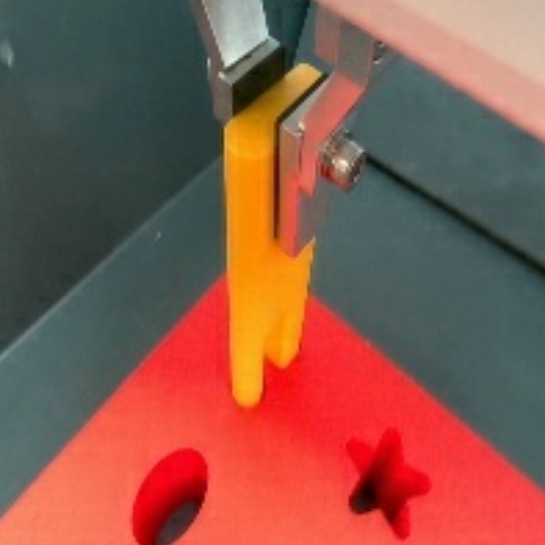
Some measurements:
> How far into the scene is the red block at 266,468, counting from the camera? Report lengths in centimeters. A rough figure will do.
Approximately 19cm.
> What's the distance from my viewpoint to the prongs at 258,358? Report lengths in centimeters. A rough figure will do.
The camera is 18cm from the prongs at 258,358.
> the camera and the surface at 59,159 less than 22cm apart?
nope
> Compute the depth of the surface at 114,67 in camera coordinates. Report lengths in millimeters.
Depth: 288mm.
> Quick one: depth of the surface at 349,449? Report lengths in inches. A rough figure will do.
Around 8in.
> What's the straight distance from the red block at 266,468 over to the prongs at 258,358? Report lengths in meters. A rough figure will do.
About 0.04m apart.
